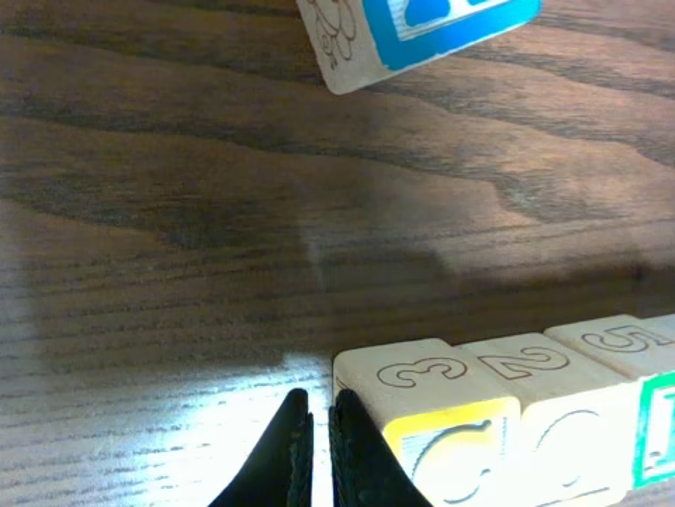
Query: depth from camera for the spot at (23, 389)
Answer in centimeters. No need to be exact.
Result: 9
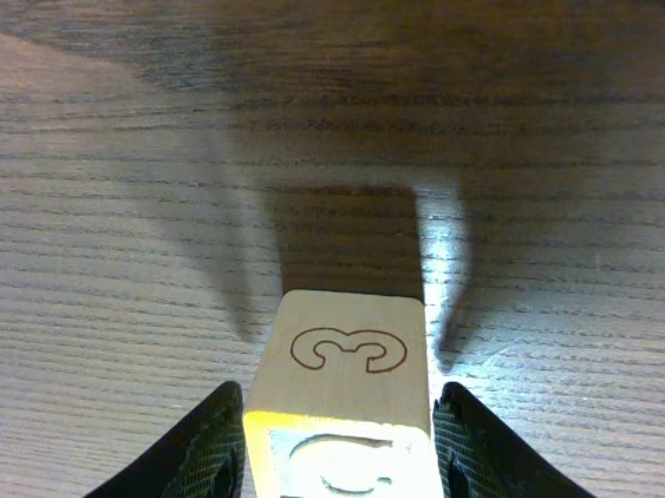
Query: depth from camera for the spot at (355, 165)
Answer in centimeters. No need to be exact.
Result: 8
